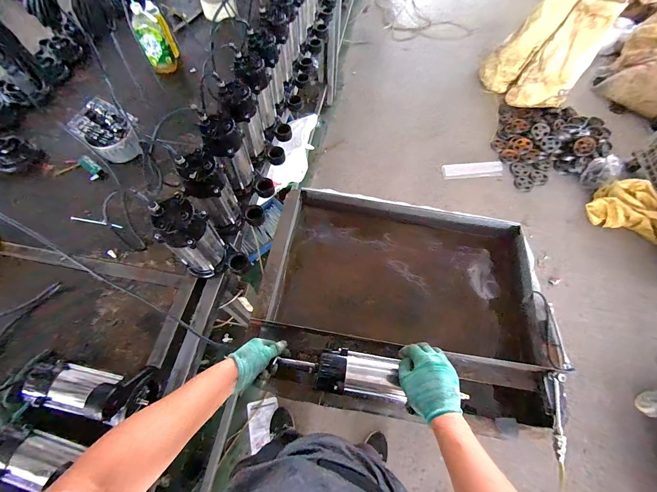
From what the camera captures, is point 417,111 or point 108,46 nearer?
point 108,46

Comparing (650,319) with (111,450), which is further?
(650,319)

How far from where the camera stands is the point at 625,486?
4.048 feet

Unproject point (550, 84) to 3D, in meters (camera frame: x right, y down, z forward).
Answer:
(1.534, -1.115, 1.992)

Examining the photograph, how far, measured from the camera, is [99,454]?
36.7 centimetres

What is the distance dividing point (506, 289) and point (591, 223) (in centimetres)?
139.8

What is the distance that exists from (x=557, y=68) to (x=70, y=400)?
2863mm

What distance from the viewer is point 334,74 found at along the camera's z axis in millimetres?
2064

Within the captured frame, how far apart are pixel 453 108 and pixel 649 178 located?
48.38 inches

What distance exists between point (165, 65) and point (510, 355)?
156.5 cm

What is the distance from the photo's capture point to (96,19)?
69.1 cm

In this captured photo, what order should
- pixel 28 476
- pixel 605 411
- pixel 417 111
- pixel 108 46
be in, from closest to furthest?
pixel 28 476 < pixel 108 46 < pixel 605 411 < pixel 417 111

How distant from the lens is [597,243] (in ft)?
5.738

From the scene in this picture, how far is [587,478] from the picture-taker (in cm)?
131.0

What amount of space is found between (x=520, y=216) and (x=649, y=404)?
1048 mm

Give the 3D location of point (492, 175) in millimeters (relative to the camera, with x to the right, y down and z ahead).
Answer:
(1099, -475, 1931)

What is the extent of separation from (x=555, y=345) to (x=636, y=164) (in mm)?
1886

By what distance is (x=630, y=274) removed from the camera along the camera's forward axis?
64.98 inches

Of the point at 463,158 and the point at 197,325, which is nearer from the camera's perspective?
the point at 197,325

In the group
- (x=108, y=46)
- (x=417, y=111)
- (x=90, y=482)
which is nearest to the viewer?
(x=90, y=482)

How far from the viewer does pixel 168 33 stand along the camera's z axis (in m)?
1.104

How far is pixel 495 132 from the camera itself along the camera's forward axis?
6.781 ft

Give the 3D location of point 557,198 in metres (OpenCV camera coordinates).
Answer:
(1.475, -0.307, 1.860)
